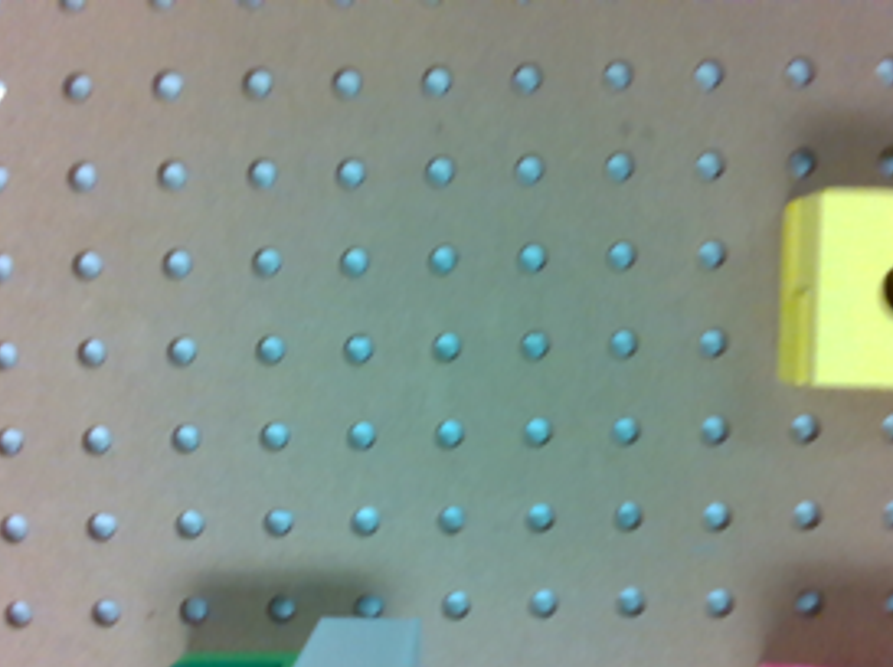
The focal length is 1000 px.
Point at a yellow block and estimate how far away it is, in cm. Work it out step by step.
Position in the image: (884, 269)
Edges: (884, 191), (884, 387)
Apparent size = 387 − 191 = 196 px
Physical size ≈ 4.9 cm
Depth = focal length × physical size ÷ apparent size = 1000 × 4.9 ÷ 196 = 25.0 cm
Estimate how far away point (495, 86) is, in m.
0.281
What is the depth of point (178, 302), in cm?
28.6
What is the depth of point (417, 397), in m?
0.287
